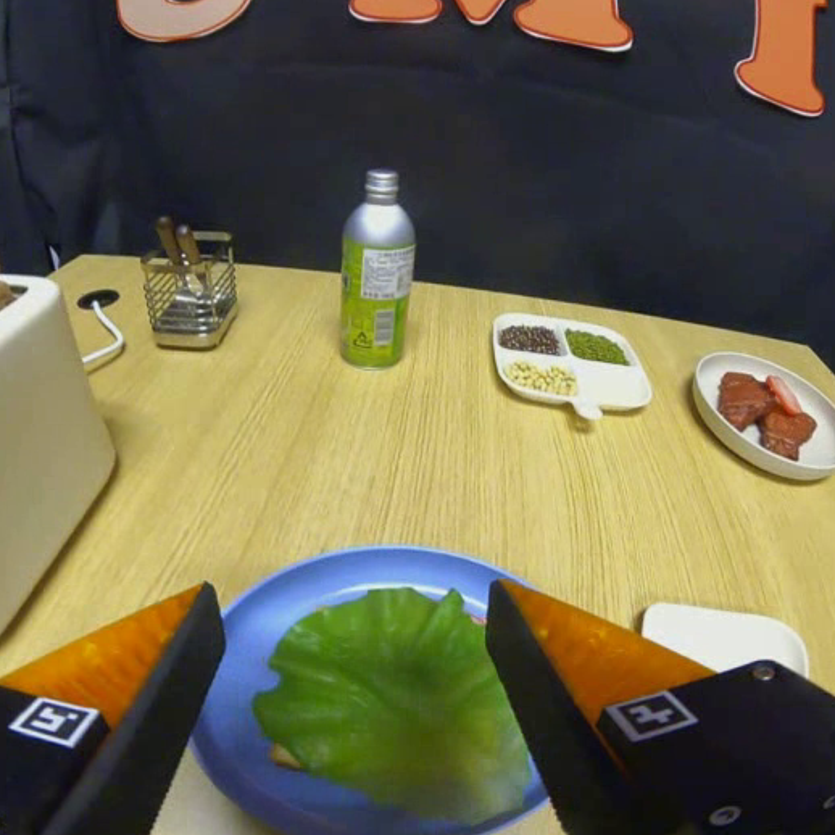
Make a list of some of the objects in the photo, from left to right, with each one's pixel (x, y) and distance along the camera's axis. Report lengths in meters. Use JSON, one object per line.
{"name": "metal wire basket", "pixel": [192, 307], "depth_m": 0.511}
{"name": "green bottle", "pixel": [379, 242], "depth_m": 0.434}
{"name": "green lettuce leaf", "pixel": [395, 697], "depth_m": 0.201}
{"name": "white divided dish", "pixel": [602, 387], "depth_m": 0.471}
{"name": "white divided dish", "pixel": [719, 640], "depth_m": 0.235}
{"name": "red meat piece", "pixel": [742, 398], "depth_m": 0.437}
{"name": "red meat piece", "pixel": [782, 432], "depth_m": 0.399}

